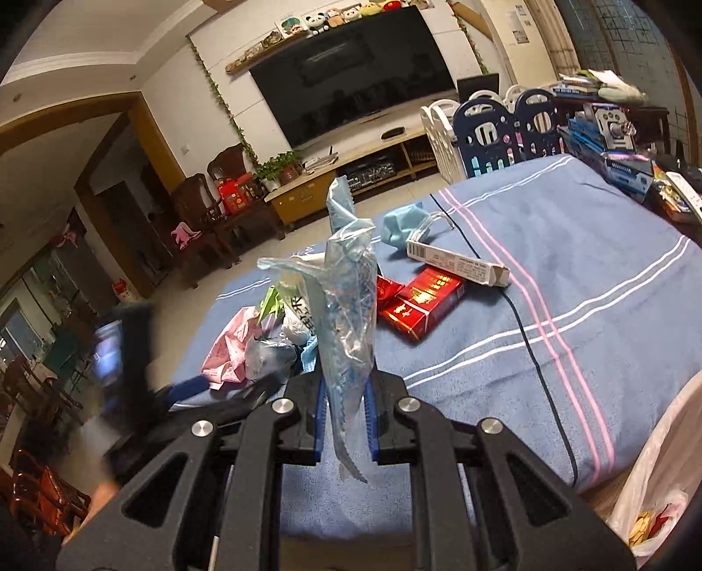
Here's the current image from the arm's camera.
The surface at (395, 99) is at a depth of 79.2 inches.
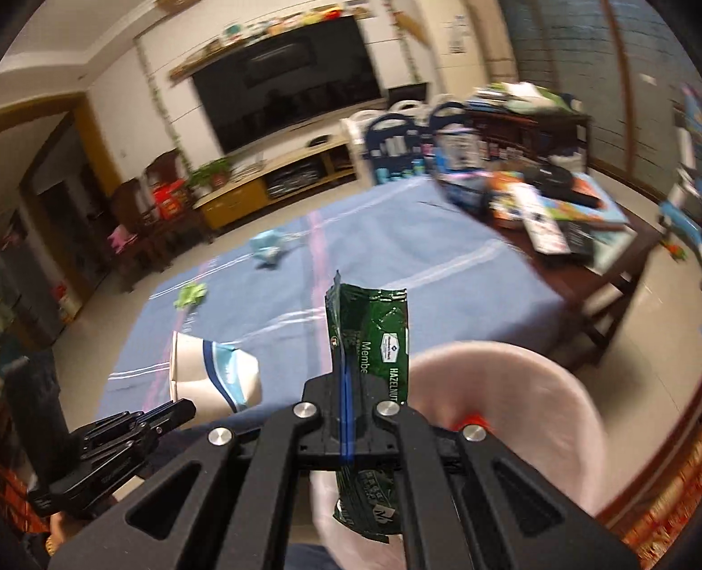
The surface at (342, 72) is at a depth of 80.4 inches.
